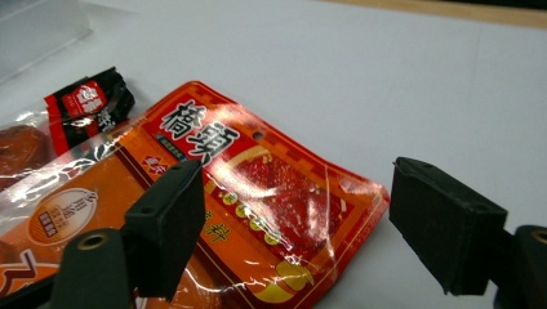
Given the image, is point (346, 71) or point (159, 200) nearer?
point (159, 200)

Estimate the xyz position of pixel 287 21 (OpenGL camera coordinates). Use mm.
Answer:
(15, 144, -302)

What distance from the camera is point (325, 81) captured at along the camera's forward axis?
228 mm

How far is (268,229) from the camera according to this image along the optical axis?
14.2 centimetres

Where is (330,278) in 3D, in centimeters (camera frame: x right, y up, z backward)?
(2.6, -5.6, -12.5)

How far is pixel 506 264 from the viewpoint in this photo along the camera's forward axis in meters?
0.06

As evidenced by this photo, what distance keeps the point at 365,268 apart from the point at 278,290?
0.04m

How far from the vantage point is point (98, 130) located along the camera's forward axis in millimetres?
210

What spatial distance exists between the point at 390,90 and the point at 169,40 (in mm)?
246

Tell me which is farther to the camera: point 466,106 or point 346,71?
point 346,71

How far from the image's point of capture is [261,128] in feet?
0.63

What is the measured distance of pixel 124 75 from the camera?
28.6 cm

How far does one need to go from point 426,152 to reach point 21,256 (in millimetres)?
229

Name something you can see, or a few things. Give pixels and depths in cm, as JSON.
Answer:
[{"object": "orange packet", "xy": [258, 193], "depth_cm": 15.7}]

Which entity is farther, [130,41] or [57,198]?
[130,41]

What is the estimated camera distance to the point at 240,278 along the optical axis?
0.410 ft

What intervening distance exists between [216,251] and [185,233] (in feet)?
0.20

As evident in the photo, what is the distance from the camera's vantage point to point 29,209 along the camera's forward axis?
0.530 feet
